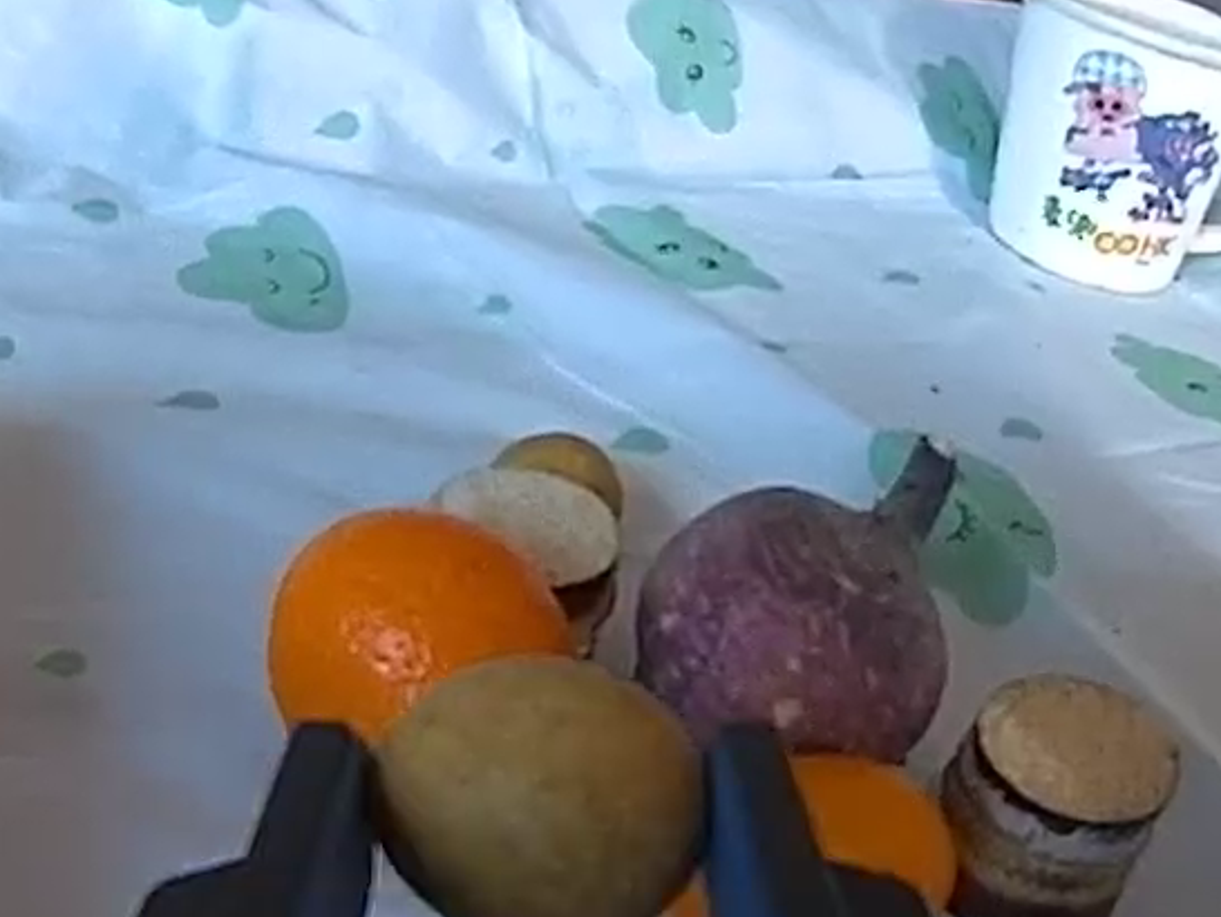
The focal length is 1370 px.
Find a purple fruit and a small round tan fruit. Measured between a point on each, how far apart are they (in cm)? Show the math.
Purple fruit: at (790, 609), depth ≈ 19.4 cm
Small round tan fruit: at (542, 790), depth ≈ 10.9 cm
Difference across the image ≈ 3.6 cm
Depth difference = 19.4 − 10.9 = 8.5 cm
Straight-line distance = √(difference across the image² + depth difference²) = √(3.6² + 8.5²) = 9.2 cm
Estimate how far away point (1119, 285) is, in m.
0.448
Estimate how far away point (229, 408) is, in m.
0.292
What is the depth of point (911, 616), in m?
0.198
